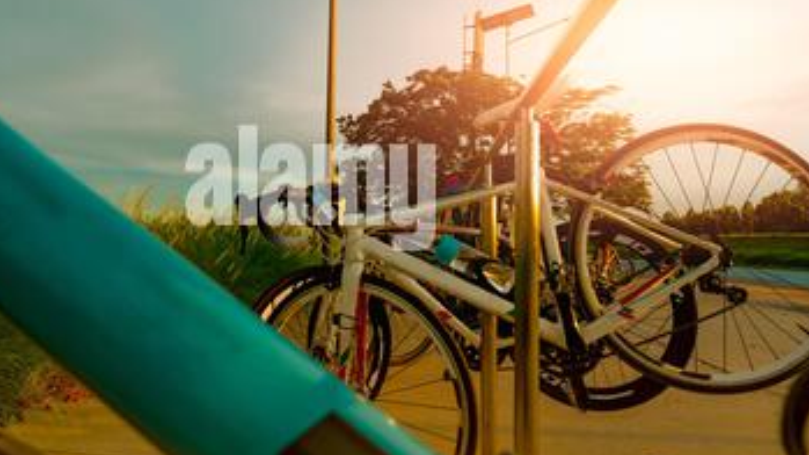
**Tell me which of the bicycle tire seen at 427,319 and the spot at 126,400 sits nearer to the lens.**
the spot at 126,400

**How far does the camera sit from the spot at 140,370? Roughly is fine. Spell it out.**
thirty-two inches

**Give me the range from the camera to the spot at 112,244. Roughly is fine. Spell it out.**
thirty-three inches

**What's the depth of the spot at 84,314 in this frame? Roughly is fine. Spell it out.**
thirty-three inches

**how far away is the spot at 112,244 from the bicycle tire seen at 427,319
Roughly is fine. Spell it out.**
fifty-seven inches

